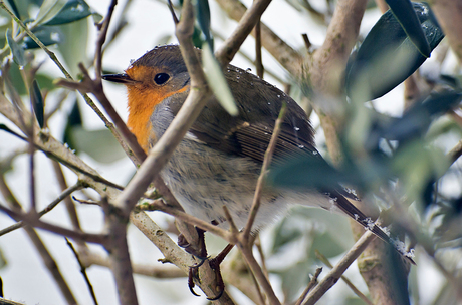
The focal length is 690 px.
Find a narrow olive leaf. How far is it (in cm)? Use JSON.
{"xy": [218, 81], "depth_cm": 26.4}
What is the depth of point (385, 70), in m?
0.31
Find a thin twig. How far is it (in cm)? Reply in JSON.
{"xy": [263, 174], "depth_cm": 28.7}
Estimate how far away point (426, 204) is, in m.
0.28
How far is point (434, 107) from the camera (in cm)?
28.3
